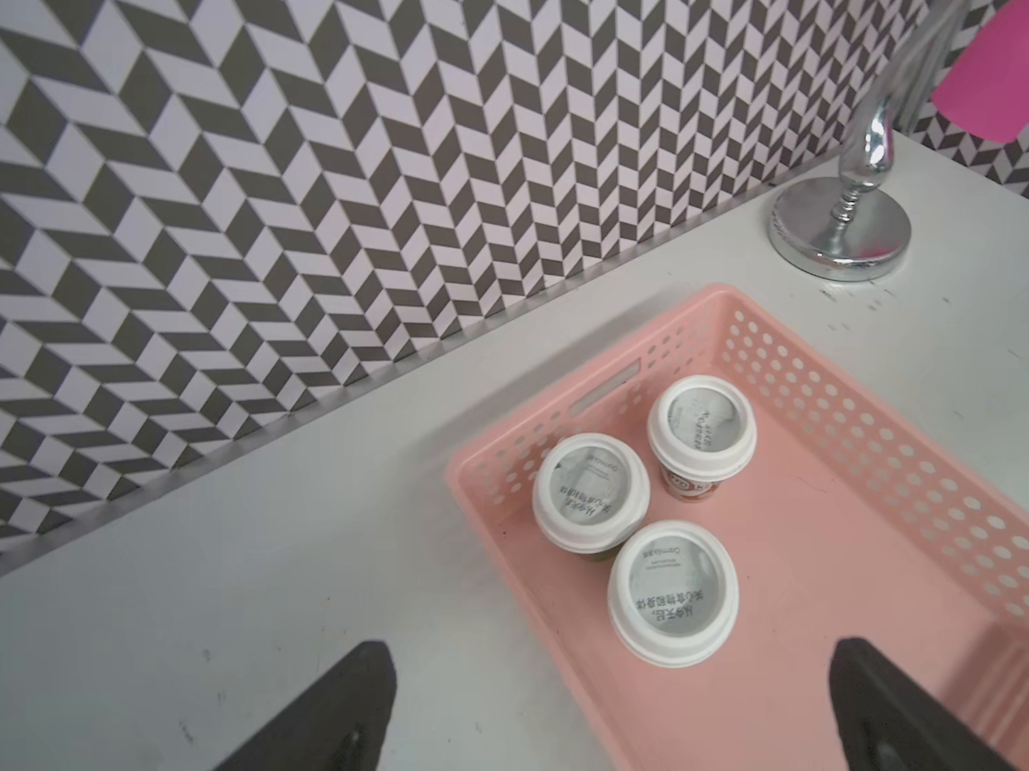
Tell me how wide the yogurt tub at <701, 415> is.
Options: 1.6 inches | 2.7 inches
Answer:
2.7 inches
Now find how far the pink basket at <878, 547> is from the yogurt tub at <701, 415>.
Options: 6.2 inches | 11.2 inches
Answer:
6.2 inches
